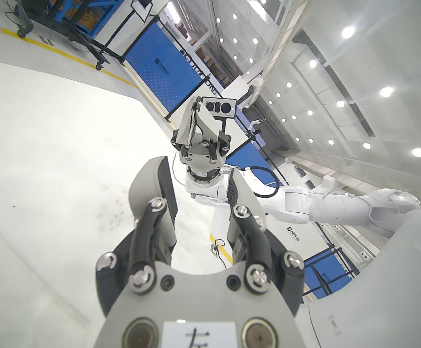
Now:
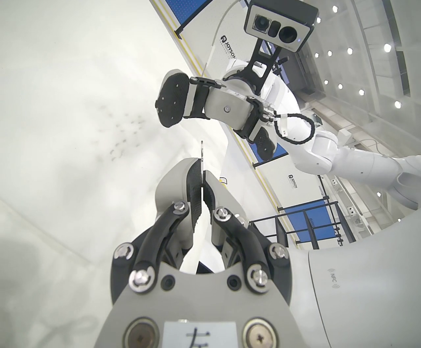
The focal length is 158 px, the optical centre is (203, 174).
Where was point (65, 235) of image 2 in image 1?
[70, 295]
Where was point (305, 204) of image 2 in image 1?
[313, 257]
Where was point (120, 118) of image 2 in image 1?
[119, 194]
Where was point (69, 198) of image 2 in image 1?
[76, 262]
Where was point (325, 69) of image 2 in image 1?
[293, 129]
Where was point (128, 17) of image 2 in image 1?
[127, 120]
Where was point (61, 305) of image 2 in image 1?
out of view
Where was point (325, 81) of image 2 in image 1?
[297, 139]
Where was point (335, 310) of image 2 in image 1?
out of view
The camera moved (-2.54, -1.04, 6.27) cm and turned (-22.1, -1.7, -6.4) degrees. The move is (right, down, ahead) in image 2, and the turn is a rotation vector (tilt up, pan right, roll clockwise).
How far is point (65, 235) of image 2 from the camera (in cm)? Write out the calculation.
Match in image 1: (70, 295)
Lens distortion: too large to triangulate
Depth ≈ 14.2 cm
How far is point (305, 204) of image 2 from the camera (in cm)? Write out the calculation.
Match in image 1: (313, 257)
Lens distortion: too large to triangulate
Depth ≈ 367.9 cm
